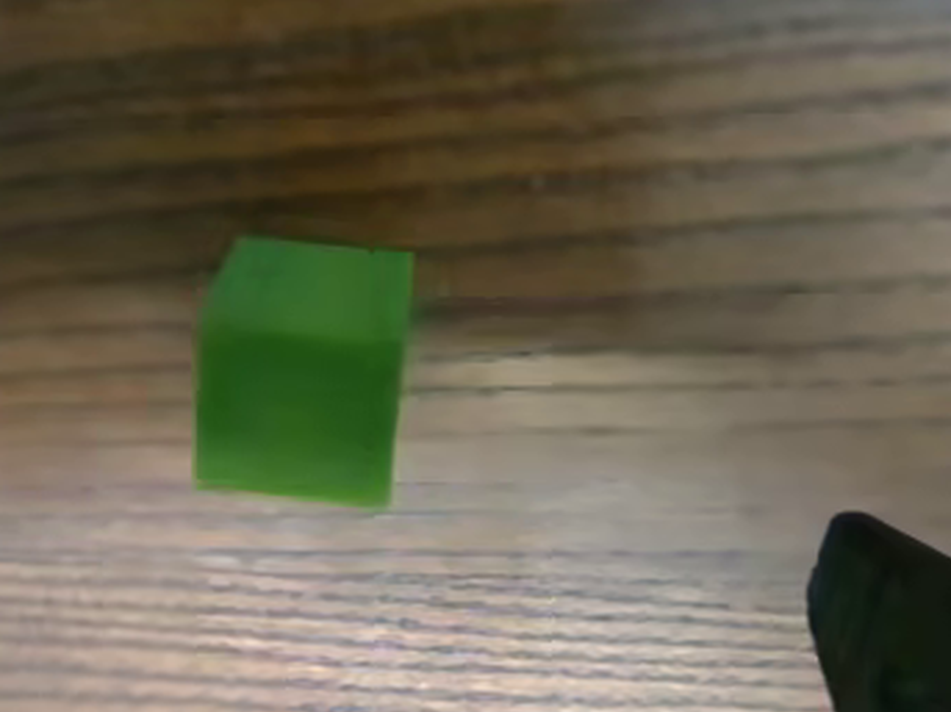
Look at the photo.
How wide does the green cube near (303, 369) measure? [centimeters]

Approx. 2.5 centimeters

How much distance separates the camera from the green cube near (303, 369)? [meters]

Approx. 0.110 meters

